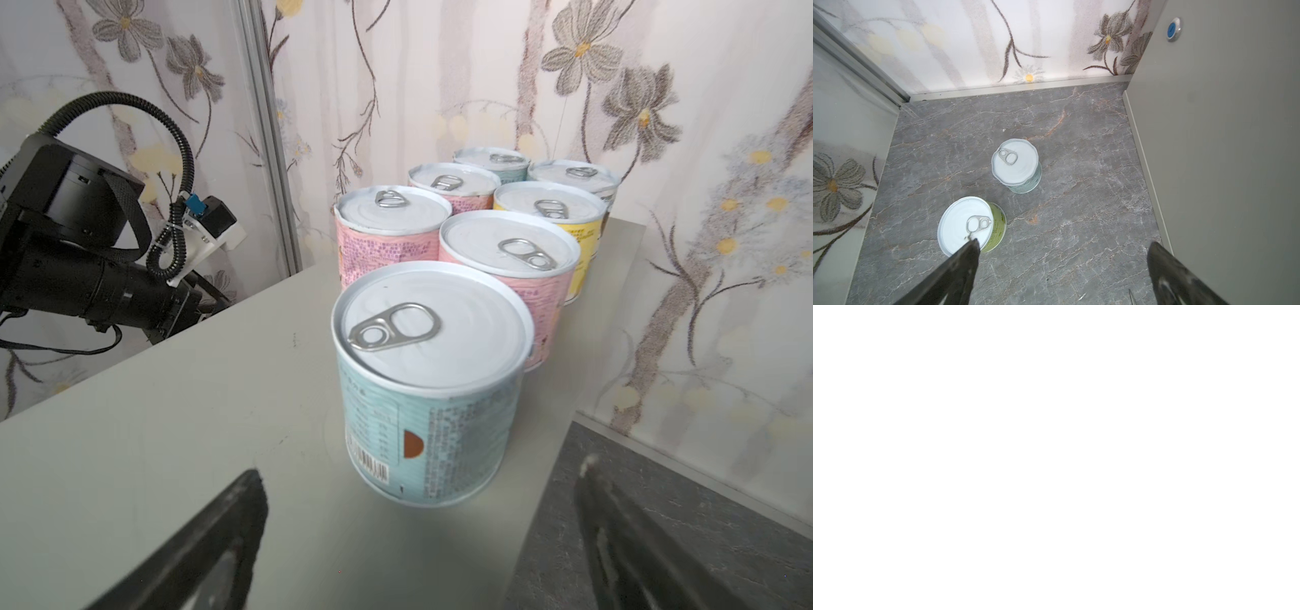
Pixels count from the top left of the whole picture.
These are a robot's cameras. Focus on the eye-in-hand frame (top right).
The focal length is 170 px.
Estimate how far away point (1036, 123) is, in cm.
37.2
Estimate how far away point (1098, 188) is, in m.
0.32
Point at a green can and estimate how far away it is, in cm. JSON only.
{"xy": [971, 224], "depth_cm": 23.8}
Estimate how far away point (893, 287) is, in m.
0.26
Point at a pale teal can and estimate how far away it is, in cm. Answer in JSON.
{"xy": [1016, 164], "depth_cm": 27.4}
